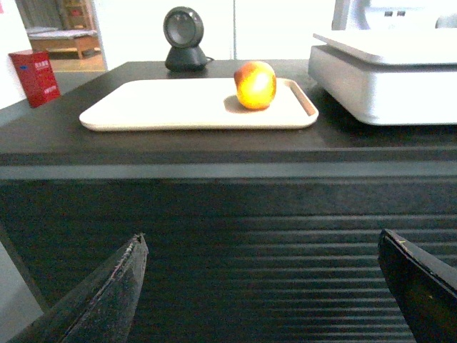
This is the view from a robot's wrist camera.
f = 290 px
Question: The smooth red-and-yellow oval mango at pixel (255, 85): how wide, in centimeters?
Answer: 5.6

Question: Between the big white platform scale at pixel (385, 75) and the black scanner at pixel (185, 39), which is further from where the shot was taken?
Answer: black scanner

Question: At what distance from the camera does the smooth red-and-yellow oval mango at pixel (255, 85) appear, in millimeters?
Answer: 390

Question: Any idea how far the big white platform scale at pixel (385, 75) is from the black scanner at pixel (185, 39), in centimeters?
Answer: 50.3

